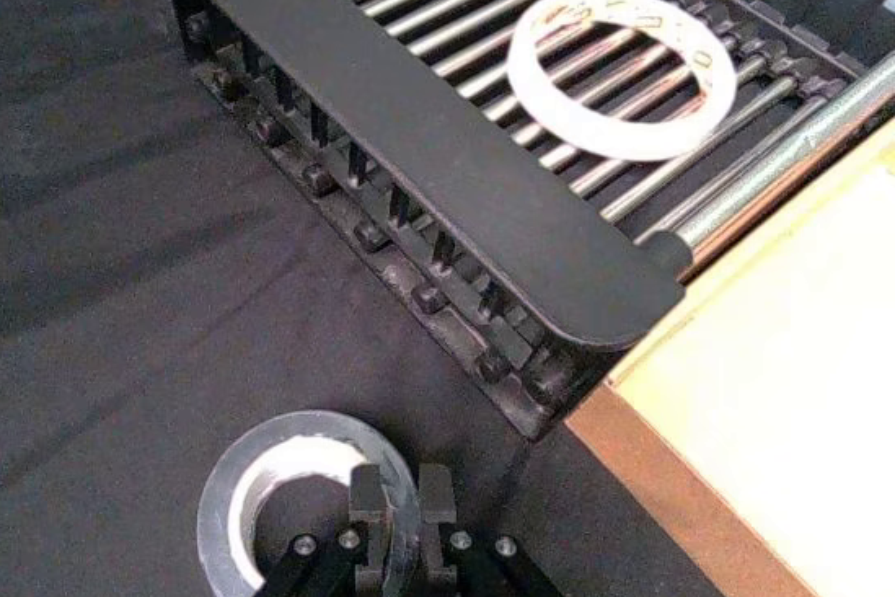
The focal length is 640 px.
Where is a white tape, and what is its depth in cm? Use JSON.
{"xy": [595, 132], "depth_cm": 24.8}
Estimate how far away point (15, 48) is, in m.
0.290
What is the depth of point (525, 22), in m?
0.273
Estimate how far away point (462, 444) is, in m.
0.206
